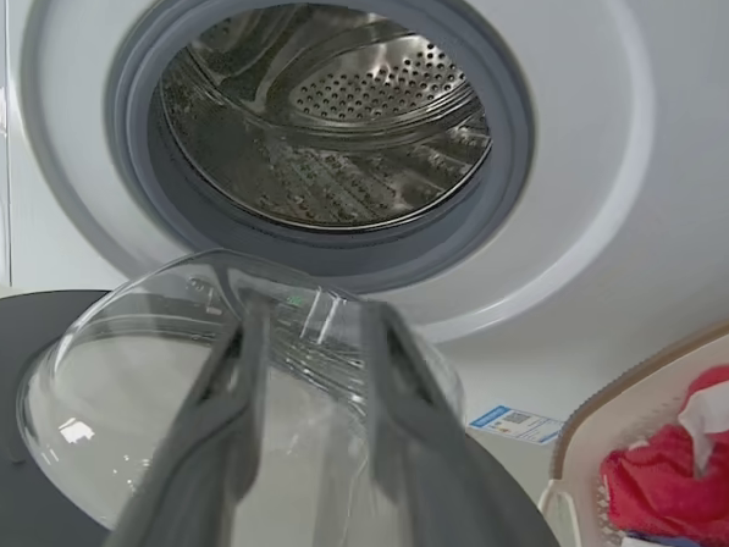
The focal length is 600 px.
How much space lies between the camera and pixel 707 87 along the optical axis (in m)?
0.408

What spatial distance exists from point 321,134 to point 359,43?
0.494ft

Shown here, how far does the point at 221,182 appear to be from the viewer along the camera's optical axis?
61.3 centimetres

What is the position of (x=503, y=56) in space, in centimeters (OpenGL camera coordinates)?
(9.2, 14.7, -42.0)

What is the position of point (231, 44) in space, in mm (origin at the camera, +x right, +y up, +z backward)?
(-182, 310, -803)

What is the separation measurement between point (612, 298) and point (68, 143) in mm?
505

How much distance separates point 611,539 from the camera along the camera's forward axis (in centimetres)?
59.2

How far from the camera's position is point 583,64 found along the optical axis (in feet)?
1.373

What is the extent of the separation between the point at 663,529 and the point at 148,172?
54.2 cm

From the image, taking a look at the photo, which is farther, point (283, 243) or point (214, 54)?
point (214, 54)

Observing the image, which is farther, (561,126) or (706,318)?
(706,318)

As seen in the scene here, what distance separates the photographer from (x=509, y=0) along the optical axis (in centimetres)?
38.7

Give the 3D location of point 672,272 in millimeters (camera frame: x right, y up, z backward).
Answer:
(266, 1, -551)

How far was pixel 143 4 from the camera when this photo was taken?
39.3 cm

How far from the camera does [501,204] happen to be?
517 millimetres

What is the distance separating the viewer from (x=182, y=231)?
0.569 m

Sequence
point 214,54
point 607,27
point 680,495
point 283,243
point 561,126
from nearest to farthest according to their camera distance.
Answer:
point 607,27 < point 561,126 < point 680,495 < point 283,243 < point 214,54

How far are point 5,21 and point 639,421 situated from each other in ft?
2.092

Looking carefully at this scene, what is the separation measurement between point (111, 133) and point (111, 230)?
124 mm

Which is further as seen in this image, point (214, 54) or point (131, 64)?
point (214, 54)

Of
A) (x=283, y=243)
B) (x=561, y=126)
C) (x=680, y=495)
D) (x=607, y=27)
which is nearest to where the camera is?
(x=607, y=27)

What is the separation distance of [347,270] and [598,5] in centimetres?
33.4

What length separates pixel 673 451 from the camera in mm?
564
